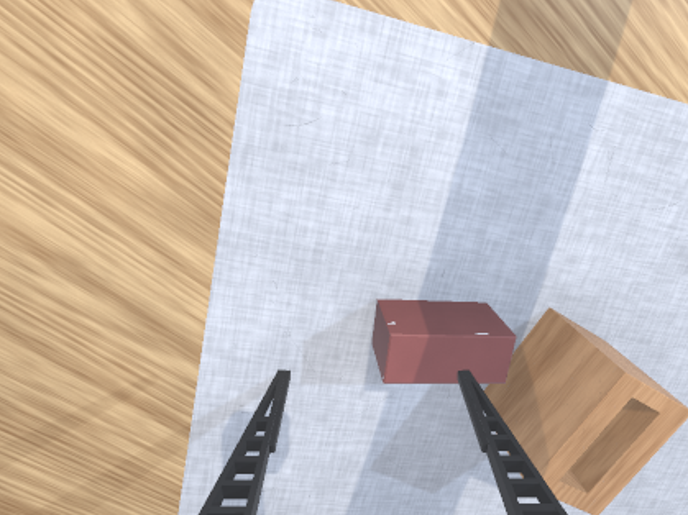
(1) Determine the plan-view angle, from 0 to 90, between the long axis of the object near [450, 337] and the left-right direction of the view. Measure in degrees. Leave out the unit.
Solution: 5
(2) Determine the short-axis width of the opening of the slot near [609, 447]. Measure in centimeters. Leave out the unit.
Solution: 2.3
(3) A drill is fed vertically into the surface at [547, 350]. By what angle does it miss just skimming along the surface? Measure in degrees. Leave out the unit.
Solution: 0
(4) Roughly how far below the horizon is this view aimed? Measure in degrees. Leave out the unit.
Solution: 68
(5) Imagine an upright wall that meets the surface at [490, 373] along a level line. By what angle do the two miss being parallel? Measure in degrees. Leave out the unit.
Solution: 90
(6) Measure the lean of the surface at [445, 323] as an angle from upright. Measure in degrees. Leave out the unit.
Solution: 0
